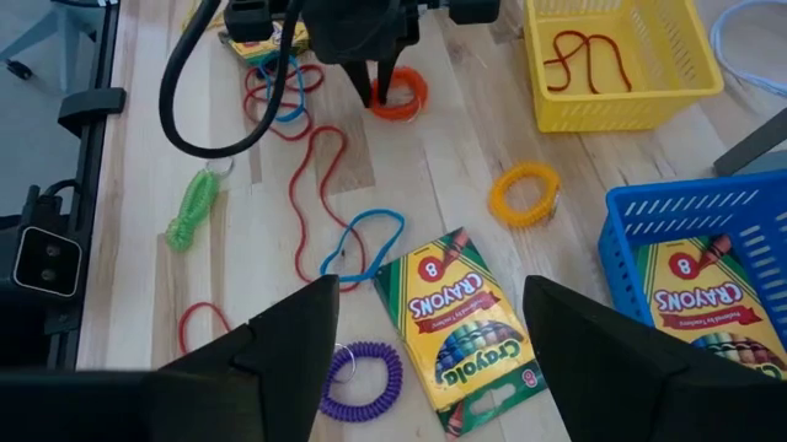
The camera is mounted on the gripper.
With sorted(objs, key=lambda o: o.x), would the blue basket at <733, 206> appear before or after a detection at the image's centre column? after
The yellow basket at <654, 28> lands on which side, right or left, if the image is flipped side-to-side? left
